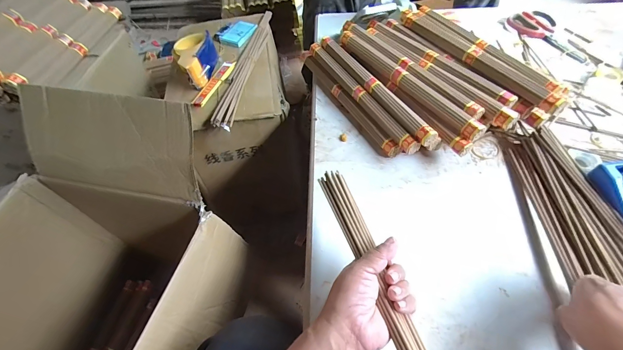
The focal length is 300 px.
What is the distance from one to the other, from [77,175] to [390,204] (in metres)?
0.59

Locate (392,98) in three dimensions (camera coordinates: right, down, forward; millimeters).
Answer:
(134, -126, 491)

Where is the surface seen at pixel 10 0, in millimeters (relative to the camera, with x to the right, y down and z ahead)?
(-661, -384, 653)

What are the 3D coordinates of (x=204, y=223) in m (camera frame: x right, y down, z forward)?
(-0.163, 0.074, 0.454)

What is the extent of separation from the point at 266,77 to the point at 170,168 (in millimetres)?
336

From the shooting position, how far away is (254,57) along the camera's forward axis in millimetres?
714

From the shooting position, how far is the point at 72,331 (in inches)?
25.76

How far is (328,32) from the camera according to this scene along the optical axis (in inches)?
29.36

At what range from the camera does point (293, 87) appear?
1.28 metres

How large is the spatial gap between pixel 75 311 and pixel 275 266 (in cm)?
46.6

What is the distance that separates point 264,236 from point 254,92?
0.44 m

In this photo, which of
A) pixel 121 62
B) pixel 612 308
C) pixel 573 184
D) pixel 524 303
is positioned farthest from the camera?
pixel 121 62

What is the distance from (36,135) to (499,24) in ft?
3.13

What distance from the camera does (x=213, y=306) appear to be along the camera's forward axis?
1.460 ft

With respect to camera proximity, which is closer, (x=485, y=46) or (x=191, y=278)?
(x=191, y=278)

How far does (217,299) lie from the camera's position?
0.45 metres

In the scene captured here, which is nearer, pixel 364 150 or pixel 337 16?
pixel 364 150

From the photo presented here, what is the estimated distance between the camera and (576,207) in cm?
39.7

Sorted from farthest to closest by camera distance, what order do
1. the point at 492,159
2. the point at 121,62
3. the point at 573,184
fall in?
the point at 121,62, the point at 492,159, the point at 573,184

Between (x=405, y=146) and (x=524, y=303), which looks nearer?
(x=524, y=303)

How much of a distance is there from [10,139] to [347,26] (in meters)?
0.83

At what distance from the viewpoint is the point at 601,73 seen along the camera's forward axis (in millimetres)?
567

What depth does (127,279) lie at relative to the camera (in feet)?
2.49
